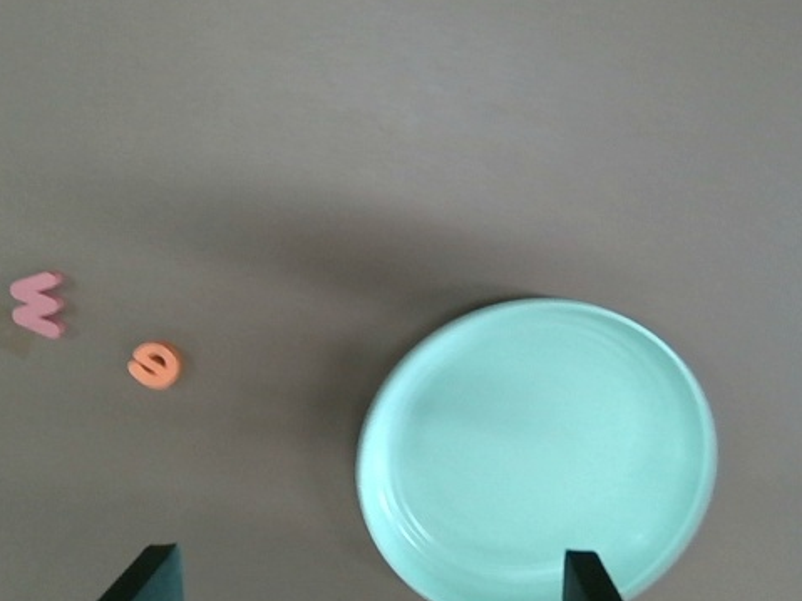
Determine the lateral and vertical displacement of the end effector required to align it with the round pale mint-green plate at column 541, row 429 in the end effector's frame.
Move 8.3 cm to the right and 2.4 cm down.
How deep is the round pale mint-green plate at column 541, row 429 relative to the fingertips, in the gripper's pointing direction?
21.0 cm ahead.
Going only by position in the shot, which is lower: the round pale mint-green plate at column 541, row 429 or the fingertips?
In the shot, the fingertips appear lower than the round pale mint-green plate at column 541, row 429.
